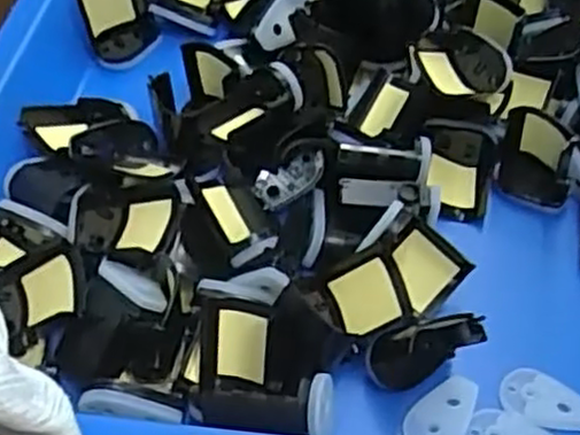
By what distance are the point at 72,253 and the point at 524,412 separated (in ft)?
0.597

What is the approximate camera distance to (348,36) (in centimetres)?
37.1

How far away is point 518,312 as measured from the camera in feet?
1.096

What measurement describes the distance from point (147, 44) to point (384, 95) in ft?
0.462

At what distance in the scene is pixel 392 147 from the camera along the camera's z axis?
0.335 metres

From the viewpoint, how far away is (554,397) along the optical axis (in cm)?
28.7

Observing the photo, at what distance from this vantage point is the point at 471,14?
1.345 ft

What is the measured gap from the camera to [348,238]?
0.327 metres

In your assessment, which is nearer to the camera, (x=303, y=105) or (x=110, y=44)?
(x=303, y=105)

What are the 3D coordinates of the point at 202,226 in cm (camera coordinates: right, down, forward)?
(-3.4, 0.4, 32.5)

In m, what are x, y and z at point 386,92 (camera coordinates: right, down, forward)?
(0.045, -0.057, 0.360)

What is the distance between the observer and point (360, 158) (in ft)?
1.089

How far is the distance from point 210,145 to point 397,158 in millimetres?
85

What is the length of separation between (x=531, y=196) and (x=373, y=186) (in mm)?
81

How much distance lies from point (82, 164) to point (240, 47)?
10.5cm

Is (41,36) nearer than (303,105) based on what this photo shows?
No

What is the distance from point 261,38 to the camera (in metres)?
0.397

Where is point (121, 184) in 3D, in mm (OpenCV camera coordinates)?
(-68, -13, 337)

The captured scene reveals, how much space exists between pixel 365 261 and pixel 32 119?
0.560 feet

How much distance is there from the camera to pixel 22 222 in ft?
1.076
